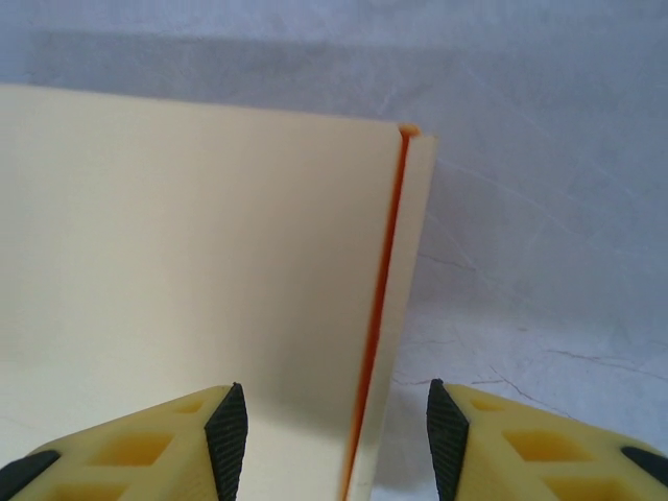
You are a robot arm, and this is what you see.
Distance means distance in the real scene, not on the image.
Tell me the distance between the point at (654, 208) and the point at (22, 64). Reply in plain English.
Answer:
Estimated: 0.233 metres.
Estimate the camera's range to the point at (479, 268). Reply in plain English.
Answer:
About 0.128 metres from the camera.
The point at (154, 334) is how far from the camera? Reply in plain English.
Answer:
That's 0.113 metres.
